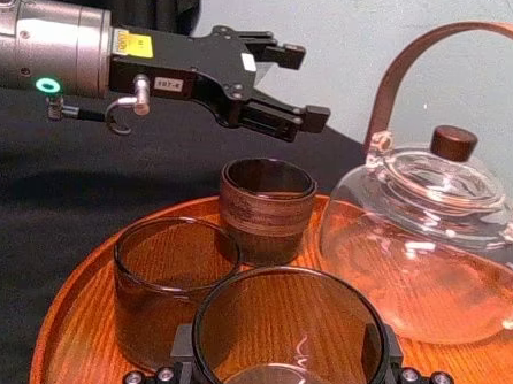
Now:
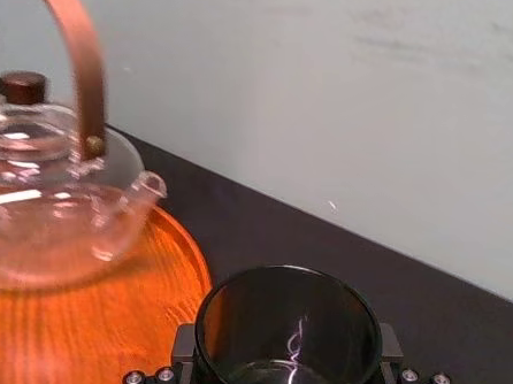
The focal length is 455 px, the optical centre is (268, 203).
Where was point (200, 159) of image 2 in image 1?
hidden
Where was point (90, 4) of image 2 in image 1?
[398, 40]
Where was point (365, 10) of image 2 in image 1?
out of view
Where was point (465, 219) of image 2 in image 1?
out of view
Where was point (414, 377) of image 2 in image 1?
on the gripper
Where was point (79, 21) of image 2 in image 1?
out of view
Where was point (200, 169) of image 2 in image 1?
hidden
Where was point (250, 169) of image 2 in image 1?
out of view
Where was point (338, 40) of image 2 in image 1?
out of view
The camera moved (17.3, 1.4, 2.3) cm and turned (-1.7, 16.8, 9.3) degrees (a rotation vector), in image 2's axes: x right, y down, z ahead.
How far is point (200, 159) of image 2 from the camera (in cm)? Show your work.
Match in image 1: hidden, so can't triangulate
Depth ~ 50.6 cm
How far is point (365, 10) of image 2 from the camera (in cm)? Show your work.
Match in image 1: out of view, so can't triangulate
Depth ~ 35.2 cm
